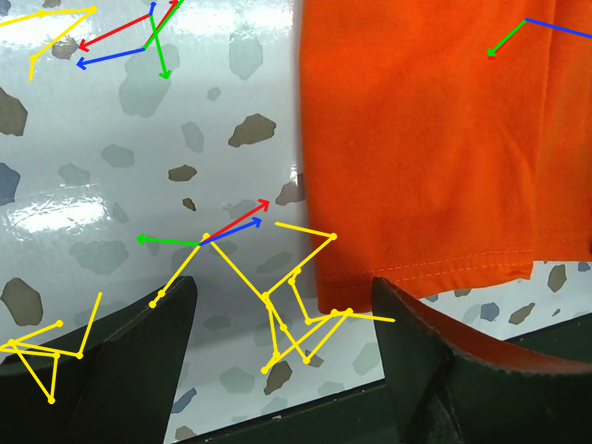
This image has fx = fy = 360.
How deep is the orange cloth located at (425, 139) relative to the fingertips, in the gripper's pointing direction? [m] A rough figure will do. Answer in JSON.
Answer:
{"value_m": 0.05}
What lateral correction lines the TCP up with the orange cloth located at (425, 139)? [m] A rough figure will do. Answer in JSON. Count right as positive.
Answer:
{"right_m": 0.06}
